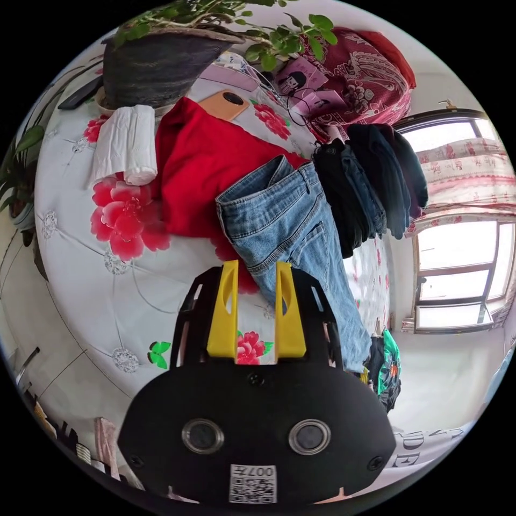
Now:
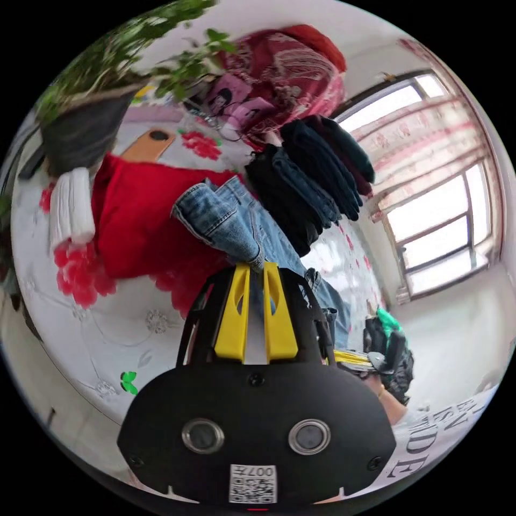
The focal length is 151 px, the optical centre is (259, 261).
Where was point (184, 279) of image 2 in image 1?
hidden
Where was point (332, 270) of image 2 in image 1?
[359, 278]
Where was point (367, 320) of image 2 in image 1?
[372, 337]
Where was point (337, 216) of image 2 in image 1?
[383, 229]
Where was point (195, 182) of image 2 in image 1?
[270, 156]
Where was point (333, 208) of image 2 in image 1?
[382, 220]
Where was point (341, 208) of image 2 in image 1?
[389, 223]
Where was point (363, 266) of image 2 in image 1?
[383, 284]
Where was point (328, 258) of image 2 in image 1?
[359, 266]
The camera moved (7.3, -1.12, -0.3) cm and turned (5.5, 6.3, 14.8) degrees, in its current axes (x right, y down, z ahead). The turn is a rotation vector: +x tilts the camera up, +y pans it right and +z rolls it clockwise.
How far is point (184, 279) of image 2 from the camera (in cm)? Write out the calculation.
Match in image 1: hidden, so can't triangulate
Depth ≈ 21.9 cm
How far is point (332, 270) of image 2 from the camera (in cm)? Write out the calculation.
Match in image 1: (359, 278)
Lens distortion: too large to triangulate
Depth ≈ 65.1 cm
